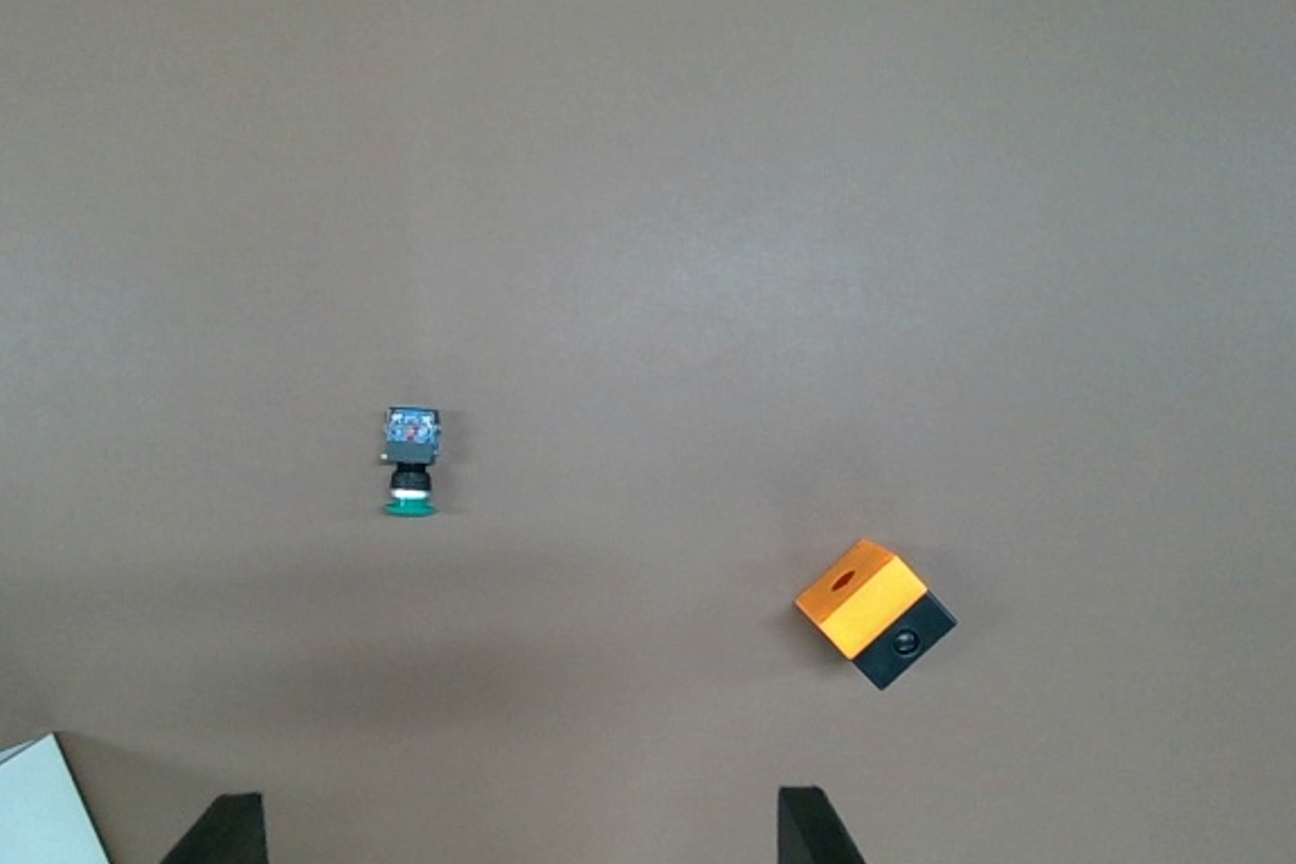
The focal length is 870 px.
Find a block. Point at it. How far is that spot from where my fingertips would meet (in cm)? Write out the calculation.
Where the fingertips would meet: pixel (523, 804), depth ~ 16.4 cm
Block: pixel (878, 613), depth ~ 58.8 cm
Forward = object depth - fingertip depth = 58.8 - 16.4 = 42.4 cm
Right of the fingertips ~ 21.2 cm
Down from the fingertips ~ 2.5 cm
Total distance = sqrt(forward**2 + right**2 + down**2) = sqrt(42.4**2 + 21.2**2 + 2.5**2) = 47.5 cm
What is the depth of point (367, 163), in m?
0.63
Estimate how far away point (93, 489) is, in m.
0.66
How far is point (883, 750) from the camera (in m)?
0.68
